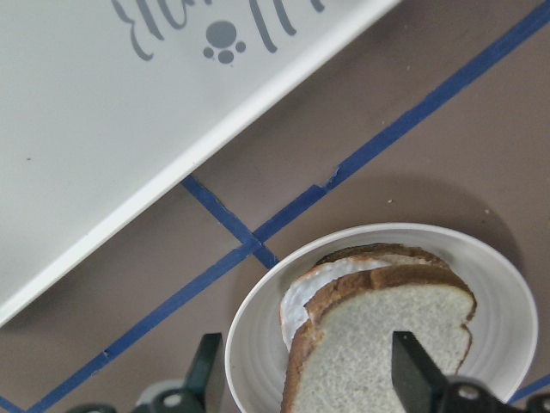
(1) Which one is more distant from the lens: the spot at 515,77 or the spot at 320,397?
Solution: the spot at 320,397
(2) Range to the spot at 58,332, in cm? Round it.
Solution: 28 cm
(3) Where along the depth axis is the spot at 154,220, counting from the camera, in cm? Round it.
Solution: 24 cm
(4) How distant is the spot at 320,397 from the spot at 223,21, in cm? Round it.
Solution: 22 cm
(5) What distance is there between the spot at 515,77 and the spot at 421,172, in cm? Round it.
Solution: 7 cm
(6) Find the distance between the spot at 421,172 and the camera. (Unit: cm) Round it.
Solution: 23 cm
